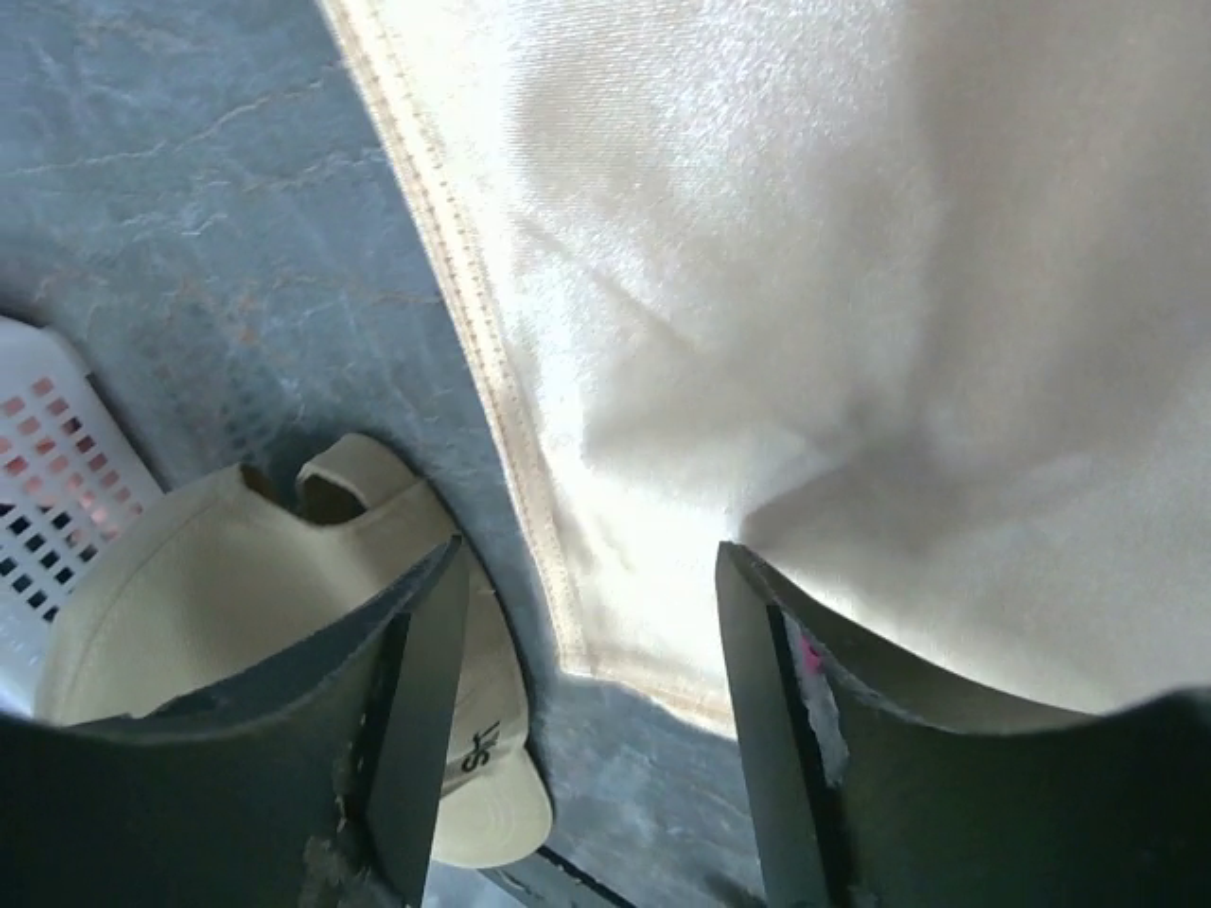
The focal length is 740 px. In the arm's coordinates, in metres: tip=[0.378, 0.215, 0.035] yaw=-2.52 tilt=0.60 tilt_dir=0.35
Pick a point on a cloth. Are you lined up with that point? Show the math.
Cloth: pixel (829, 284)
Spot straight below the gripper: (644, 498)
Offset right in the picture ≈ 0.031 m
Offset up in the picture ≈ 0.062 m
Picture right, in the arm's axes = (cos(yaw), sin(yaw)) = (cos(-2.52), sin(-2.52)) = (-0.813, -0.582)
Picture up, in the arm's axes = (-sin(yaw), cos(yaw)) = (0.582, -0.813)
Move = offset right × picture right + offset up × picture up = 0.031 × (-0.813, -0.582) + 0.062 × (0.582, -0.813) = (0.011, -0.068) m
New position = tip + move = (0.378, 0.215) + (0.011, -0.068) = (0.389, 0.147) m
Distance to move = √(0.011² + (-0.068)²) = 0.069 m
Lined up (within 0.02 m)? 0.069 ≥ 0.02, so no
